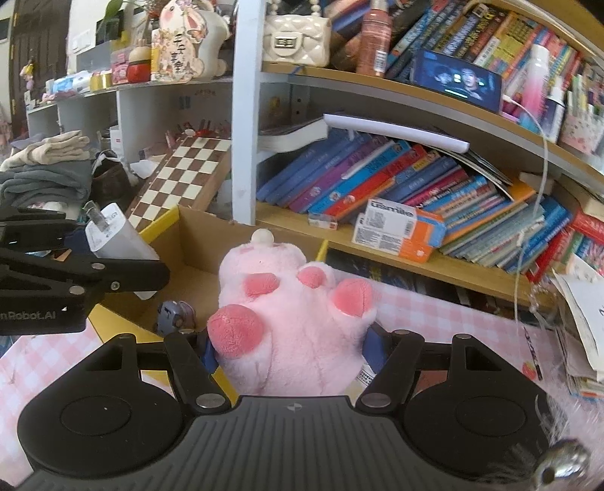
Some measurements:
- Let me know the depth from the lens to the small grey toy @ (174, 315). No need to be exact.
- 0.31 m
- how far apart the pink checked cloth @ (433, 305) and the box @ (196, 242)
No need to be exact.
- 0.42 m
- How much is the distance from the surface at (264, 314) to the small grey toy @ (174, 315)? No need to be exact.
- 0.24 m
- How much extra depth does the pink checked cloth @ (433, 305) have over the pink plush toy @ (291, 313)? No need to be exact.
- 0.34 m
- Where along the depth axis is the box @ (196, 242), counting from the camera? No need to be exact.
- 0.43 m
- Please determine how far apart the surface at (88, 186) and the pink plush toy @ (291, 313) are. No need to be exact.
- 0.54 m
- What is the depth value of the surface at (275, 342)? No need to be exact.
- 0.10 m
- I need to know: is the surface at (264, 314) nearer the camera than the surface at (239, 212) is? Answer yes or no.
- yes
